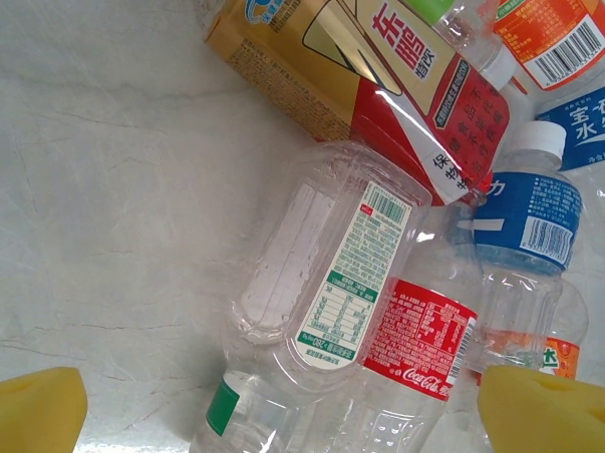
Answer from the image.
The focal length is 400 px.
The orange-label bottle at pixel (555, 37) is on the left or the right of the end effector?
right
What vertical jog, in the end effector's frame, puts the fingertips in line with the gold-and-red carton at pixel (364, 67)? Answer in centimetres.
6.5 up
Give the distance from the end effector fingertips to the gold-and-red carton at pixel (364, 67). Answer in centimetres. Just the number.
12.2
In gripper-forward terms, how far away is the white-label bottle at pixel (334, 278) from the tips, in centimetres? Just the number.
6.5
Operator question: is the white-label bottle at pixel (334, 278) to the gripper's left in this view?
nope
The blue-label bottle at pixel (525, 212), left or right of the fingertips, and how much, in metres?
0.138 right
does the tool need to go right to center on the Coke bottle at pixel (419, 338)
yep
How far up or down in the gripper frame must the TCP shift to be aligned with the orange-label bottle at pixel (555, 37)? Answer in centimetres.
7.8 up
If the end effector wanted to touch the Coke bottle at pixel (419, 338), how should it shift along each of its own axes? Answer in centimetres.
6.6 right, 5.0 down, 7.6 forward
